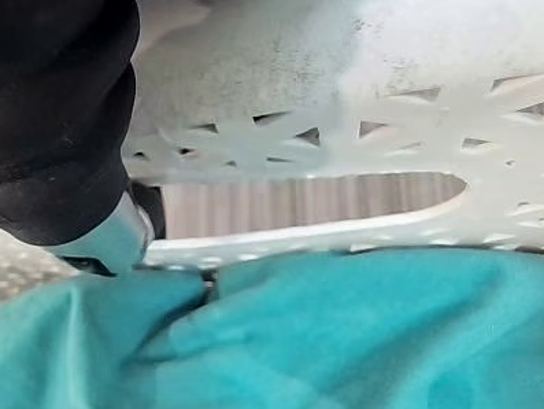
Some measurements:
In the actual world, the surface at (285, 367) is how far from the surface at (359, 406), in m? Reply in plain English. About 0.025 metres apart.
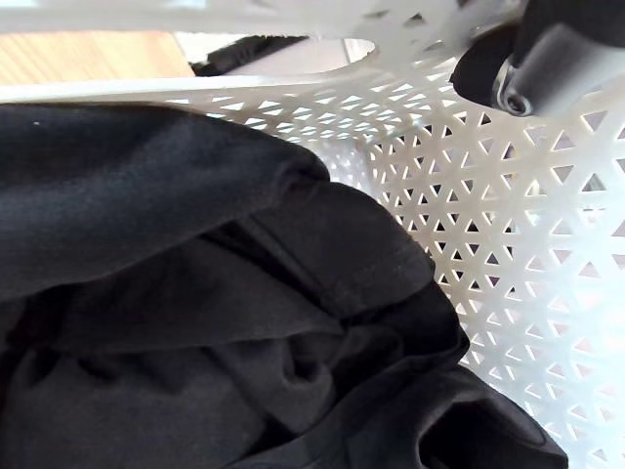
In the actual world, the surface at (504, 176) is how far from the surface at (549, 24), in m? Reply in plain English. About 0.086 metres apart.
